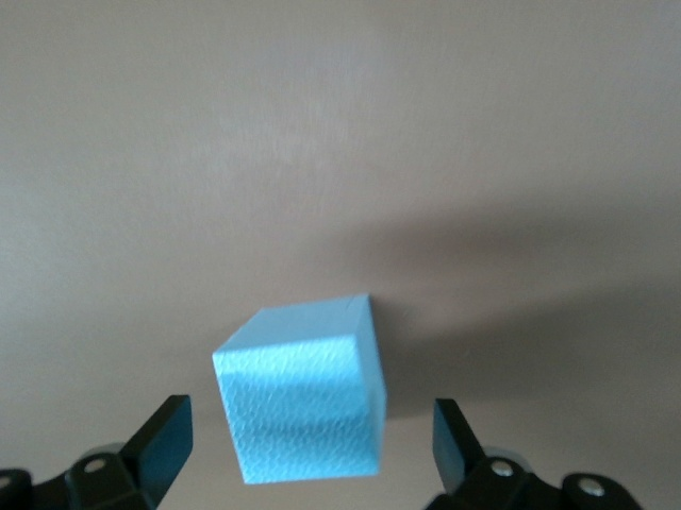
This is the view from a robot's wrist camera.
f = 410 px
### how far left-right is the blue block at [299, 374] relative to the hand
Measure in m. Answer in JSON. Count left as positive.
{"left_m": 0.005}

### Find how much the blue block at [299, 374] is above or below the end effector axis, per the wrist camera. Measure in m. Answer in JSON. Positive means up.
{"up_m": 0.020}

